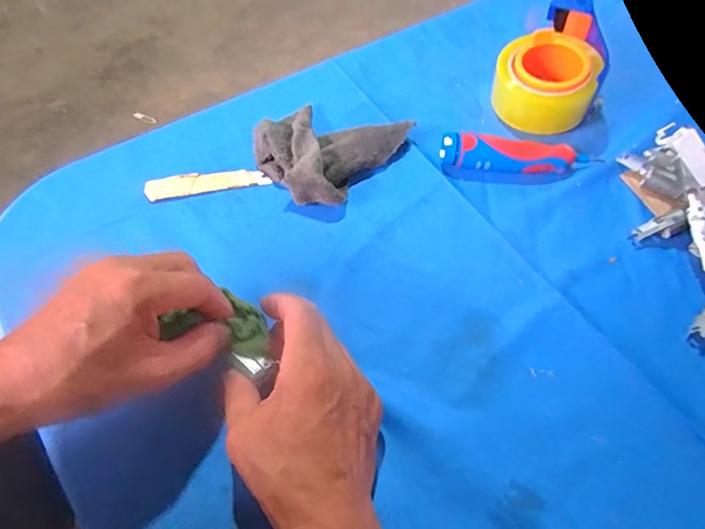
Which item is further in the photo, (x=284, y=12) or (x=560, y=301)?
(x=284, y=12)

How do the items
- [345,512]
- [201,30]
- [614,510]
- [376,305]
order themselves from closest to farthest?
[345,512] < [614,510] < [376,305] < [201,30]

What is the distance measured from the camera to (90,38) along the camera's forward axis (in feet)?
5.184

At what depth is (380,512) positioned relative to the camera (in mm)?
301

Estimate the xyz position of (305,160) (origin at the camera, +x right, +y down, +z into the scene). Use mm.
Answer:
(-42, -93, 433)

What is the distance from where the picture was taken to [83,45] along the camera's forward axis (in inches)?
61.73

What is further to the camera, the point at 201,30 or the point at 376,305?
the point at 201,30

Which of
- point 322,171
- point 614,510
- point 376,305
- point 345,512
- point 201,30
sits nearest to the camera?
point 345,512

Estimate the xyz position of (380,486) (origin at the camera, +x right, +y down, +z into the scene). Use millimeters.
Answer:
(18, 143, 311)

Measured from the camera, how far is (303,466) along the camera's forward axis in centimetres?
26.0

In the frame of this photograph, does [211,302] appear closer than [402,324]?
Yes

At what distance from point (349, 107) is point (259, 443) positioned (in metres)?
0.369

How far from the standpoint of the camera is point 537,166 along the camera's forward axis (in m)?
0.463

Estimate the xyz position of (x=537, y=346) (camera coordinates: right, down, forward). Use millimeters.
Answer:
(142, 63, 370)

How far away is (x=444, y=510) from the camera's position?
303 mm

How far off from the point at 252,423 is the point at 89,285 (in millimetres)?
121

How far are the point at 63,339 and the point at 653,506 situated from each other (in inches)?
14.45

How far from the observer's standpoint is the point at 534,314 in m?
0.385

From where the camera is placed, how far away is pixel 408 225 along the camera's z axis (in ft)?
1.416

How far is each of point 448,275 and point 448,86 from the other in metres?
0.254

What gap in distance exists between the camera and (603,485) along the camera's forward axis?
31.7 cm

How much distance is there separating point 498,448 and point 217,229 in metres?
0.283

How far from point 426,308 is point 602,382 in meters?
0.138
